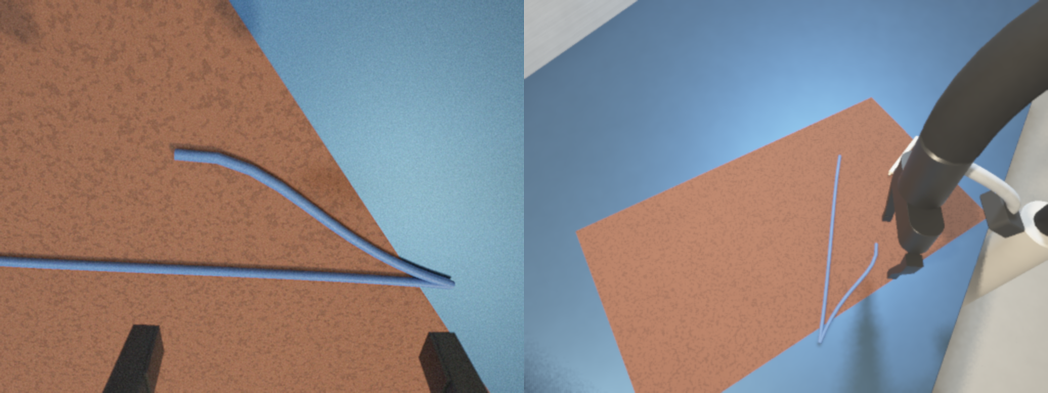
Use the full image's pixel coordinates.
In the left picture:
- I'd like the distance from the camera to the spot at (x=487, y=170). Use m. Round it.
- roughly 0.20 m
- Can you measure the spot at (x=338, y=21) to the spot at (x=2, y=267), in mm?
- roughly 217 mm
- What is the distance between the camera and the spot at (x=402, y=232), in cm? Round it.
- roughly 22 cm
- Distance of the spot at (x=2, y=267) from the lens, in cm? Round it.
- roughly 23 cm
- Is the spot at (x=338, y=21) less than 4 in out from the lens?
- no
